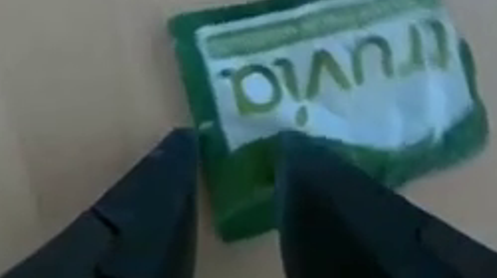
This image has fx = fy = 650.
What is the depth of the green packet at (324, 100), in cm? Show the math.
Real size ≈ 4.2 cm
Opposite edges: (197, 130), (474, 65)
Size in pixels = √((474 - 197)² + (130 - 65)²) = 285 px
Depth = focal length × real size / size in pixels = 650 × 4.2 / 285 = 9.6 cm
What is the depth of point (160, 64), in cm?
9.1
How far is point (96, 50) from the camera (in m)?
0.089
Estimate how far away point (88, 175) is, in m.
0.088
